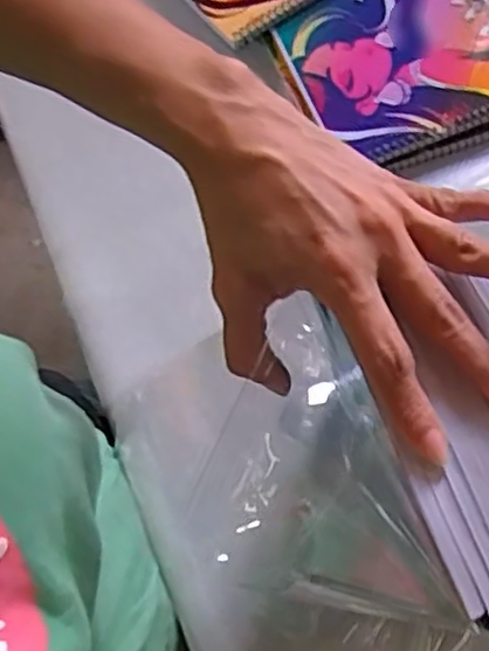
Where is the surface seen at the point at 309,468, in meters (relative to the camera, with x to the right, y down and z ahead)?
(0.042, 0.089, 0.472)

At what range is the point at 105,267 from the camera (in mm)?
542

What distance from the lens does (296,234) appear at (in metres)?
0.29

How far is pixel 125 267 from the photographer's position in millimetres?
537

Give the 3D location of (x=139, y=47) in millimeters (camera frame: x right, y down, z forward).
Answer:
(-39, -110, 312)

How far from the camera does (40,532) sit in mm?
287

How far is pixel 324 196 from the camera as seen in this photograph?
28.9cm

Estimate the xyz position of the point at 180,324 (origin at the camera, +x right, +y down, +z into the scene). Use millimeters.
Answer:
(-39, -1, 515)

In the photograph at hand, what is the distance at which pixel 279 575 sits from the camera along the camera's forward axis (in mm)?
461

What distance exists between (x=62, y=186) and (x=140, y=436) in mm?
189

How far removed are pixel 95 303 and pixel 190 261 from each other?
0.07m

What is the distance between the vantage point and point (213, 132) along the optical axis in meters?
0.30

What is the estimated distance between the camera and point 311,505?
468 millimetres

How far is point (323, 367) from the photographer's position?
497 millimetres

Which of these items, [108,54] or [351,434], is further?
[351,434]

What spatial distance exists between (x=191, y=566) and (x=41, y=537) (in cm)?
20.2

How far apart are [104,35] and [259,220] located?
97mm

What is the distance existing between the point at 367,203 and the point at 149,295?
26.3cm

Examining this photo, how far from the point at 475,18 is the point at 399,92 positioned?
8.8 cm
